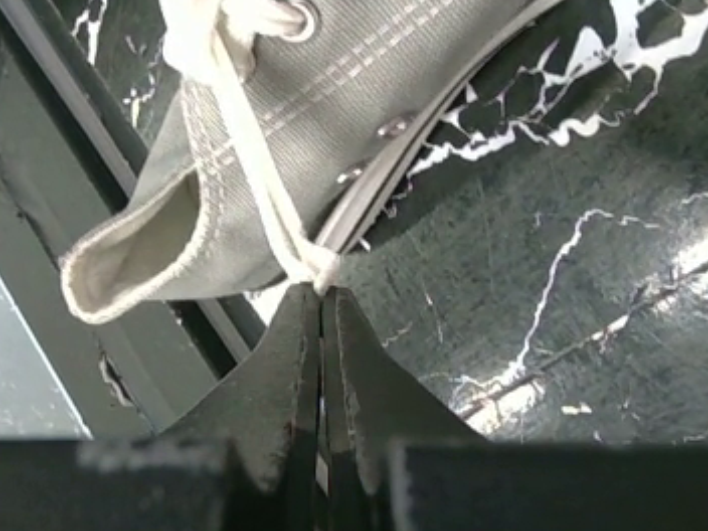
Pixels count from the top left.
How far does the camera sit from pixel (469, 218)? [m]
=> Pixel (469, 218) appears at a camera distance of 0.215m.
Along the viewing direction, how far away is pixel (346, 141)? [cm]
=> Pixel (346, 141) is at a depth of 16.2cm.
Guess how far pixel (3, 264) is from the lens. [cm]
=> From the viewpoint of this photo, pixel (3, 264) is 41.2cm away.
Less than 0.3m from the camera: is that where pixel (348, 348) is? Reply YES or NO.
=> YES.
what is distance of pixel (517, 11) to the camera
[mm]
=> Pixel (517, 11) has a depth from the camera of 155mm.
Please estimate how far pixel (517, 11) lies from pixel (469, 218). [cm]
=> From pixel (517, 11) to pixel (469, 218) it is 7.1cm.
